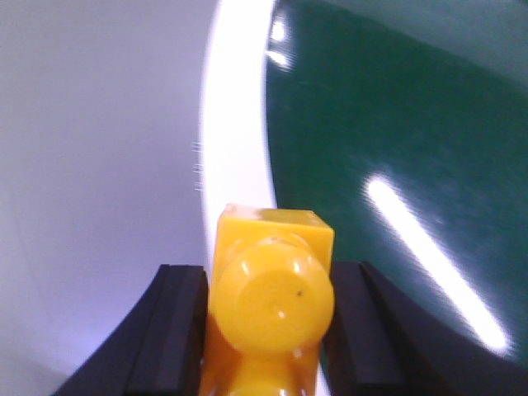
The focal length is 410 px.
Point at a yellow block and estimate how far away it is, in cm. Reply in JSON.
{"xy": [272, 292], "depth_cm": 9.6}
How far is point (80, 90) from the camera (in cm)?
134.2
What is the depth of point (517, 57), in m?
0.55
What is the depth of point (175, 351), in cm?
8.3
